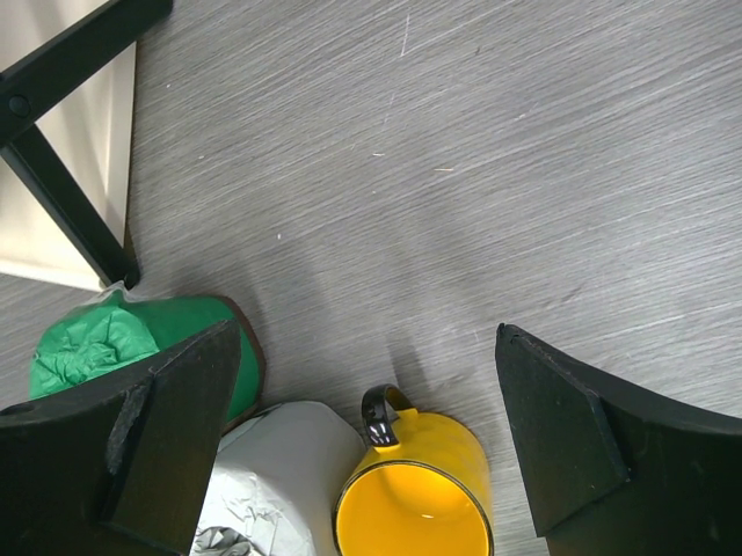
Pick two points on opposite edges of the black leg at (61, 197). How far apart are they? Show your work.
Actual span ≈ 13.5 cm
Edges: (17, 138), (128, 286)
Apparent span = √((128 − 17)² + (286 − 138)²) = 185 px
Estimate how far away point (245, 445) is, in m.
0.264
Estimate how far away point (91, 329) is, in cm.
24.8
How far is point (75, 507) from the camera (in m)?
0.069
